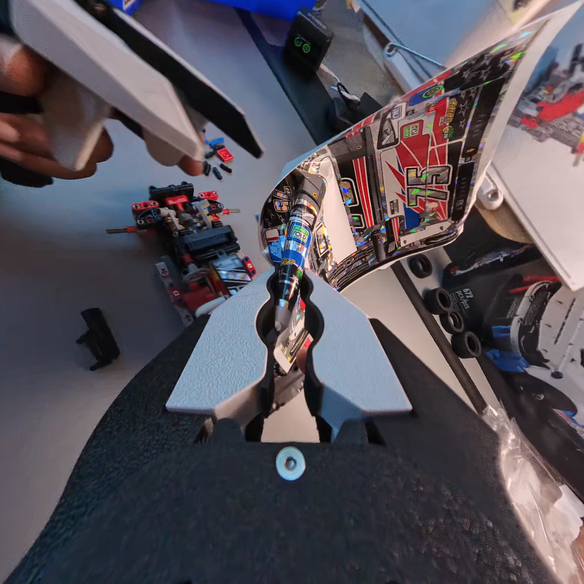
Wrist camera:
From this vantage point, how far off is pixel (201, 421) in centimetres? Roughly 6.0 centimetres
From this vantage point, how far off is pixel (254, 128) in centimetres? Roughly 37.0 centimetres
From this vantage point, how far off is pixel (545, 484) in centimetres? Roughly 32.7 centimetres
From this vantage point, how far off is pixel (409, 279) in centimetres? Roughly 41.6 centimetres
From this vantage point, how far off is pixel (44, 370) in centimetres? Roughly 18.5 centimetres
